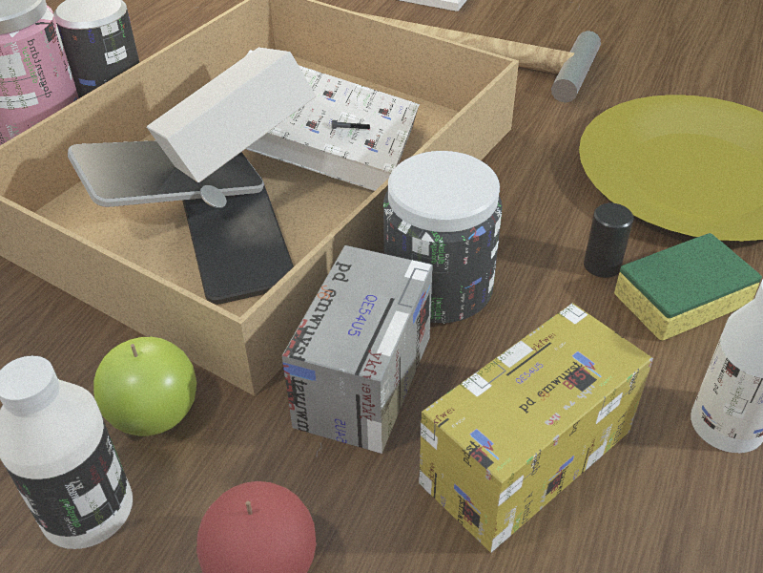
Q1. How much farther than the jar seen at x=446, y=227 is the coin seen at x=213, y=197 from the camera?
A1. Roughly 0.126 m

Q2. If I'm looking through this camera, how far away is the bolt seen at x=349, y=125?
A2. Roughly 0.758 m

Q3. Which one is more distant from the lens: the bottle seen at x=60, y=456 or the surface at x=273, y=343?
A3. The surface at x=273, y=343

Q4. Tell me how far into the scene the surface at x=527, y=55 sits, measured from the camera.
A4. Roughly 0.898 m

Q5. Is the surface at x=94, y=144 less than 1.7 m from the camera?
A5. Yep

Q6. What distance is there between the bottle seen at x=60, y=456 and the bolt seen at x=349, y=125?
A6. Roughly 0.413 m

